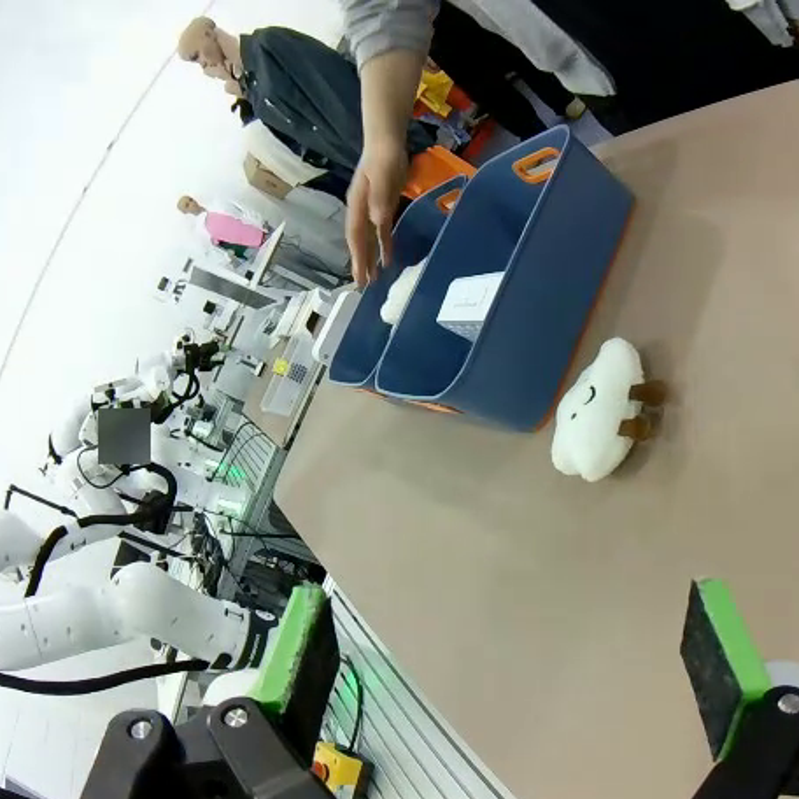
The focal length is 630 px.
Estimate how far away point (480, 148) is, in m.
3.54
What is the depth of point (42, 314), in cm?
415.0
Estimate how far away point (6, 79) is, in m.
3.43
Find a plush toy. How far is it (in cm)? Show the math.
Location: (601, 419)
Edges: (561, 473), (642, 369)
Size in the image = √((642 - 561)² + (473 - 369)²) = 132 px
Actual size ≈ 9.2 cm
Distance from the camera = focal length × actual size / size in the image = 630 × 9.2 / 132 = 43.9 cm
